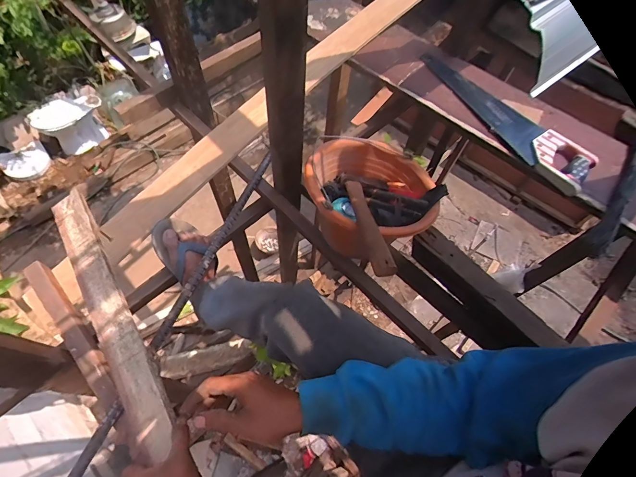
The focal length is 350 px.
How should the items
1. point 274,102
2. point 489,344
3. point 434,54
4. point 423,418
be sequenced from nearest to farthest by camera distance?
point 423,418, point 274,102, point 489,344, point 434,54

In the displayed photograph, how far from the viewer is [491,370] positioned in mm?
426

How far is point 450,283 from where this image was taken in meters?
0.69

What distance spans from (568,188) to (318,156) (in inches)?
20.96

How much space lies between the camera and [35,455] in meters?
1.64

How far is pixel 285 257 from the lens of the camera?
1.16 metres

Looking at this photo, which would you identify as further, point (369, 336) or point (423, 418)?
point (369, 336)

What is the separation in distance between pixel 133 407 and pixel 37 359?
21.9 cm

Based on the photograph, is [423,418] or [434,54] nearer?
[423,418]

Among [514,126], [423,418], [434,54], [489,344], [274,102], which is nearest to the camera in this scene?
[423,418]

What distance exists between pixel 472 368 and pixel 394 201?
1.108ft

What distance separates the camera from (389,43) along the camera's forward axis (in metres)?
0.99

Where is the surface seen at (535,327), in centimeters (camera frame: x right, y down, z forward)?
(38.4, 15.6, 61.7)

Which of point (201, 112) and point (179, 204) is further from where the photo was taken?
point (201, 112)

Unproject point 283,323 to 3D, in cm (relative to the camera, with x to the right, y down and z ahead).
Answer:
(-4.6, 11.1, 45.8)

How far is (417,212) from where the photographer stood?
0.66m

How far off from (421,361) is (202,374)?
6.763ft

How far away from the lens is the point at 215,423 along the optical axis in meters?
0.40

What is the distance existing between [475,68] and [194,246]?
81.7cm

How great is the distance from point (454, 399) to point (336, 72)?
1.22m

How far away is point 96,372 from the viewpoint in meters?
0.65

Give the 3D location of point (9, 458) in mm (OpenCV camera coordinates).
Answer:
(-1338, 956, 1522)

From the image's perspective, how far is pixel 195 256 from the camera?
2.506 feet
